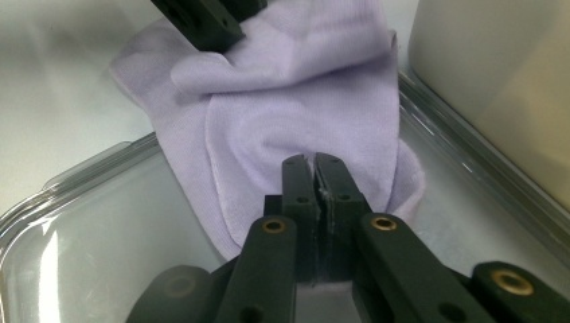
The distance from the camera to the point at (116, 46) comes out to 17 cm.
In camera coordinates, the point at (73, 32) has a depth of 19 cm.
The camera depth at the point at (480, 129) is 12 cm.
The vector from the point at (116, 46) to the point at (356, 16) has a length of 15 cm.
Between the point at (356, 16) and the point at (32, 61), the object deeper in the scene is the point at (32, 61).
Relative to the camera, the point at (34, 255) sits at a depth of 12 cm.
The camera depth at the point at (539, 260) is 10 cm.
